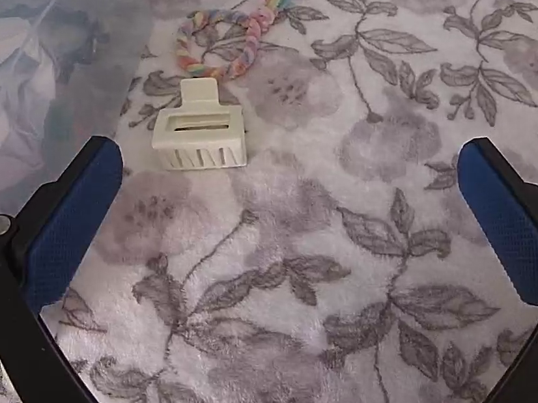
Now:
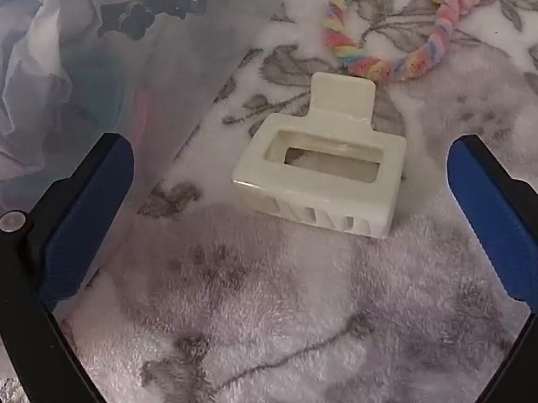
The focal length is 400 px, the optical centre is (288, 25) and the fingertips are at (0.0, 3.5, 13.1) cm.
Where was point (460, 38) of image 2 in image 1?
[264, 46]
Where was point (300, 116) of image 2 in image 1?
[178, 106]
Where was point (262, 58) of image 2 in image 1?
[142, 82]
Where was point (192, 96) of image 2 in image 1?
[105, 115]
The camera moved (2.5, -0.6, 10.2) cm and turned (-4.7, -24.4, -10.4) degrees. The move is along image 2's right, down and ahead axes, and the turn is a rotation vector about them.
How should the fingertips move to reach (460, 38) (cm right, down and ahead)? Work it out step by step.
Same point in image 1: (264, 46)
Lens distortion: too large to triangulate
Depth by eye ≈ 17.2 cm
Right of the camera ≈ 7.9 cm
Down from the camera ≈ 0.6 cm
From the fingertips = (right, down, depth) - fingertips = (7.9, 0.6, 17.2) - (0.0, 3.5, 13.1) = (7.9, -2.9, 4.1) cm
If I closed now, would that point be between the fingertips? no
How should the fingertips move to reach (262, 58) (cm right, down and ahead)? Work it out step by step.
Same point in image 1: (142, 82)
Lens distortion: too large to triangulate
Depth by eye ≈ 18.3 cm
Right of the camera = (x - centre x) · depth / focal length = (262 - 288) · 18.3 / 400 = -1.2 cm
Down from the camera = (y - centre y) · depth / focal length = (58 - 25) · 18.3 / 400 = 1.5 cm
From the fingertips = (right, down, depth) - fingertips = (-1.2, 1.5, 18.3) - (0.0, 3.5, 13.1) = (-1.2, -2.0, 5.2) cm
If I closed now, would that point be between the fingertips? no
